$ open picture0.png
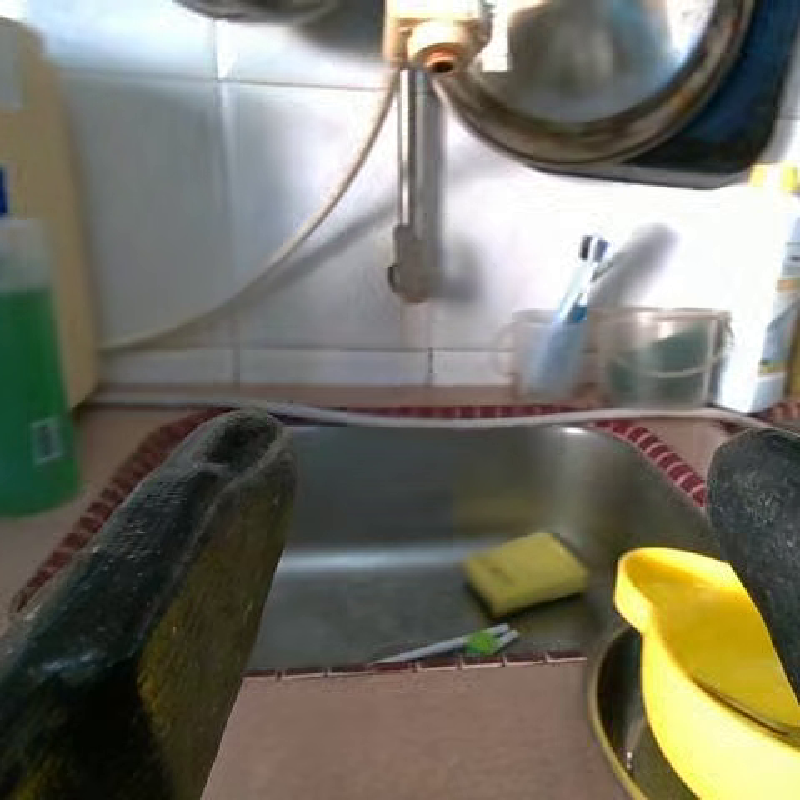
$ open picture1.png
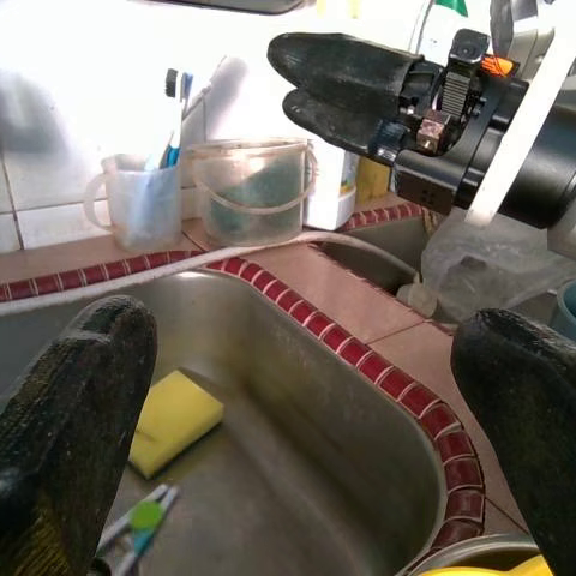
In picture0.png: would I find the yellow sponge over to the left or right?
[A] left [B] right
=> B
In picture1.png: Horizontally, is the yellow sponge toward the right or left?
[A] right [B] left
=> B
